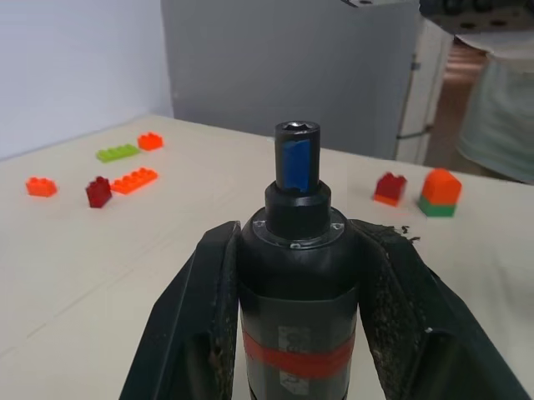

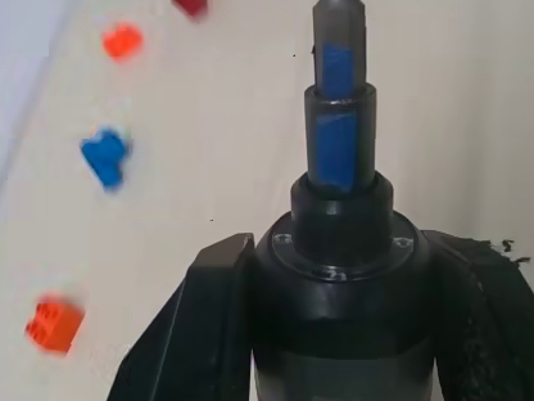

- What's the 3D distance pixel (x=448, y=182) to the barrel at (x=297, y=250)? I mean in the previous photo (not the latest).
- 37.3 centimeters
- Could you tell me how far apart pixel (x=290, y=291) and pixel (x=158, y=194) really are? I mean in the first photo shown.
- 40.6 centimeters
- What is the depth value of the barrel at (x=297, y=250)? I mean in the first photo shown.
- 7.7 centimeters
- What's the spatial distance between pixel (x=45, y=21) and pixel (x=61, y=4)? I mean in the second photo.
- 3.1 centimeters
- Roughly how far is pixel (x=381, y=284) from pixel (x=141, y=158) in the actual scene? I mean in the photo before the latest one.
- 55.5 centimeters
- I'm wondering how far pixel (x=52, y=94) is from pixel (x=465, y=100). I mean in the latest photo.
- 40.5 centimeters
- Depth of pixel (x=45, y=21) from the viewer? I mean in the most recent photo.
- 54.8 centimeters
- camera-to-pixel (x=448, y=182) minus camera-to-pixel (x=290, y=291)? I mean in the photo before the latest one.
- 31.0 centimeters
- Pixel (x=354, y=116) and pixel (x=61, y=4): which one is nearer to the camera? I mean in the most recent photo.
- Pixel (x=354, y=116)
